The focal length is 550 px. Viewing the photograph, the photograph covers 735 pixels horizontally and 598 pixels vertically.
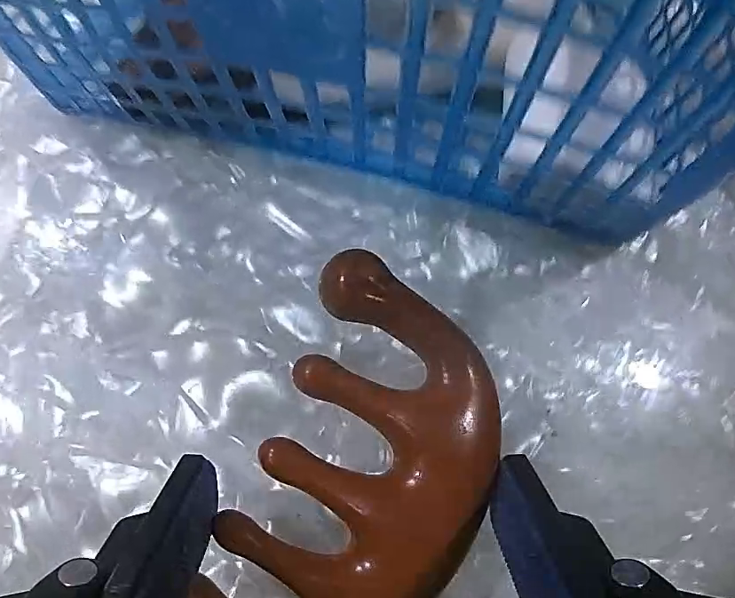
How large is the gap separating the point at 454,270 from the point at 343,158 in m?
0.048

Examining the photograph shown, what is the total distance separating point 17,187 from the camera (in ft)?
0.531

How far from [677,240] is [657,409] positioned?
0.060 metres

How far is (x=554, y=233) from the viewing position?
16.5 cm

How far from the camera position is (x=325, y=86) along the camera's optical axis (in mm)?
131

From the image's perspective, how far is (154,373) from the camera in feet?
0.473

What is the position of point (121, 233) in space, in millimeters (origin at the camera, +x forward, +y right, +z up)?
(157, -77, 21)

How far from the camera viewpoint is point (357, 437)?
0.142 metres

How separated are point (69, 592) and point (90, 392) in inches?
3.53

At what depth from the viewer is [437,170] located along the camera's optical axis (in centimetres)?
15.5

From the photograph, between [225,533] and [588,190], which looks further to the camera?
[588,190]

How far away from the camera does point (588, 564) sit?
71 millimetres

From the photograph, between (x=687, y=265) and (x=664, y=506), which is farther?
(x=687, y=265)

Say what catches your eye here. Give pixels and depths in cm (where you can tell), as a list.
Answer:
- blue mesh basket (374, 3)
- brown wooden massager (418, 474): 10.1 cm

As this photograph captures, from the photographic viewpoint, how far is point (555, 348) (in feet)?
0.501

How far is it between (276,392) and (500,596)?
84mm

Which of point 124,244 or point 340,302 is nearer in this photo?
point 340,302

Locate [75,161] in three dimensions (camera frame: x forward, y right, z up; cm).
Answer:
(16.5, -10.0, 4.9)
